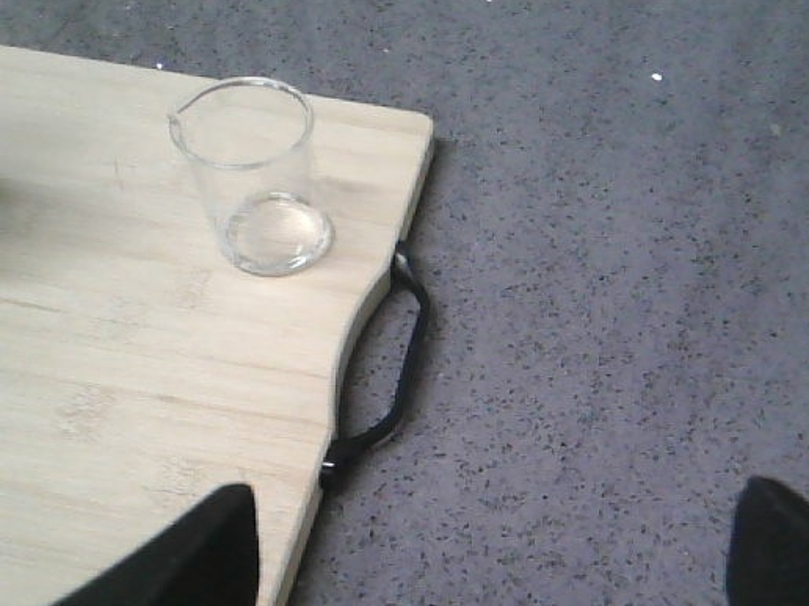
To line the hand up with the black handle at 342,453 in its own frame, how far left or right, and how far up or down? 5.6 cm left / 6.3 cm down
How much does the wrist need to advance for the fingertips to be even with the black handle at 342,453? 13.5 cm
